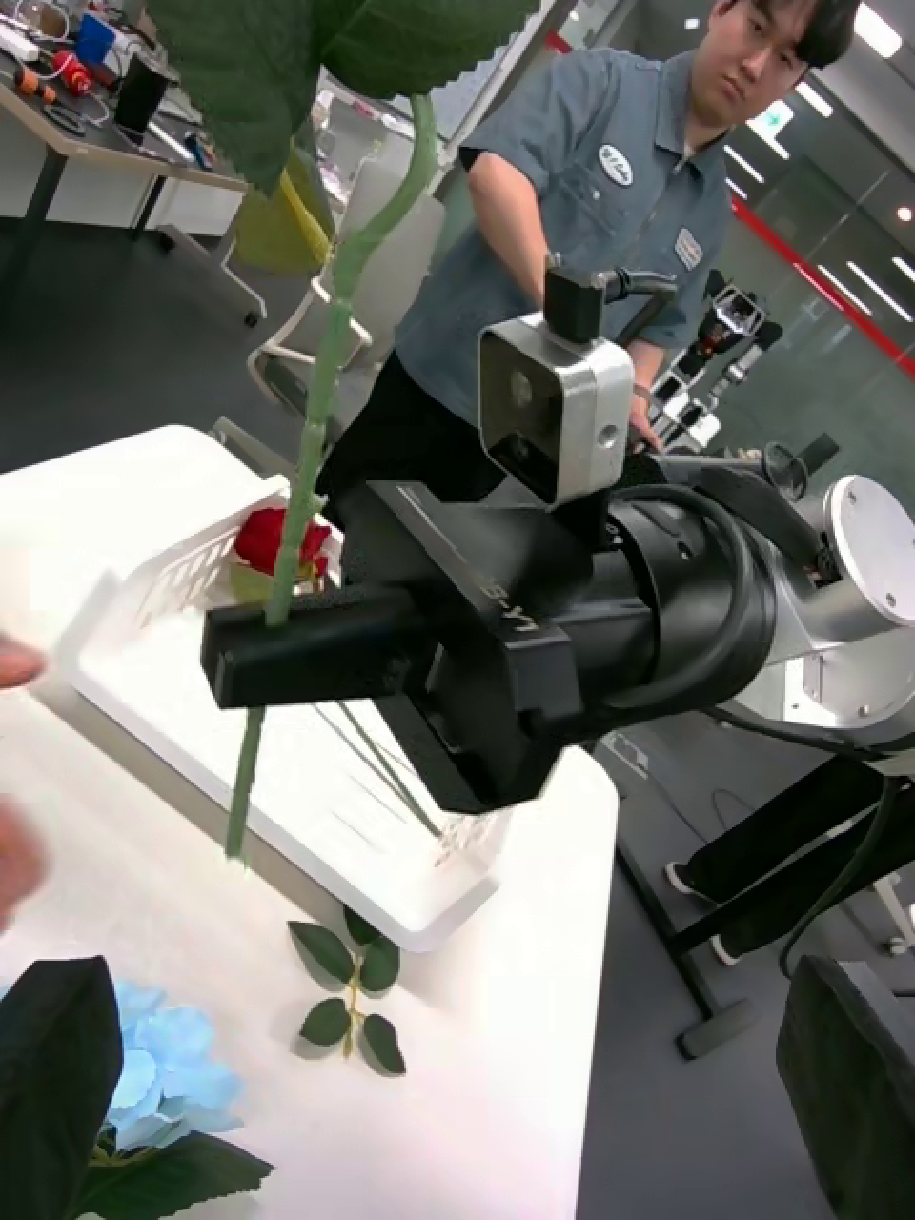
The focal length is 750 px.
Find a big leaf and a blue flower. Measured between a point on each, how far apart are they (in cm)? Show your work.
Big leaf: at (189, 1171), depth ≈ 36.3 cm
Blue flower: at (166, 1081), depth ≈ 34.6 cm
Offset across the image ≈ 5.5 cm
Depth offset = 36.3 − 34.6 = 1.7 cm
Distance = √(offset across the image² + depth offset²) = √(5.5² + 1.7²) = 5.8 cm
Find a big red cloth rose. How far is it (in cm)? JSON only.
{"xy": [262, 536], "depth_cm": 66.9}
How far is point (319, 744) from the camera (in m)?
0.680
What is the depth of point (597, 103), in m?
1.120
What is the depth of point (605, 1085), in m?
1.562
